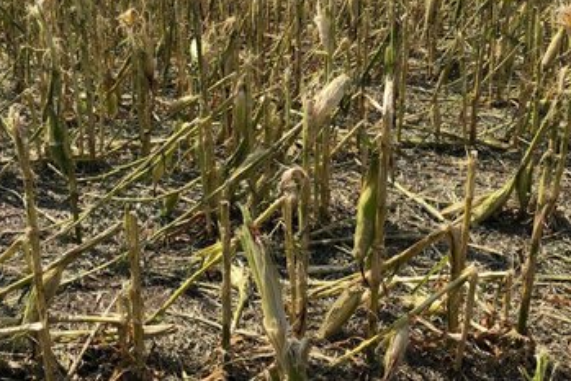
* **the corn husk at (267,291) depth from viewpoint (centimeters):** 228.0
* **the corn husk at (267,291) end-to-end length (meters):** 0.250
